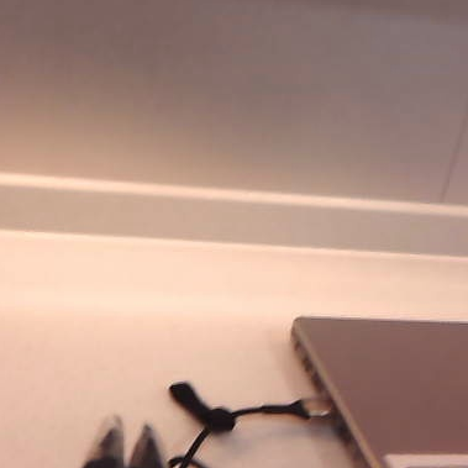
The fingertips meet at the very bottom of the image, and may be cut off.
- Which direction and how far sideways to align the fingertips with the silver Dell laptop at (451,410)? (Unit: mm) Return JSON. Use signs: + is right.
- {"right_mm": 161}
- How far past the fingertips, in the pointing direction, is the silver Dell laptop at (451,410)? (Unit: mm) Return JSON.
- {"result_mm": 167}
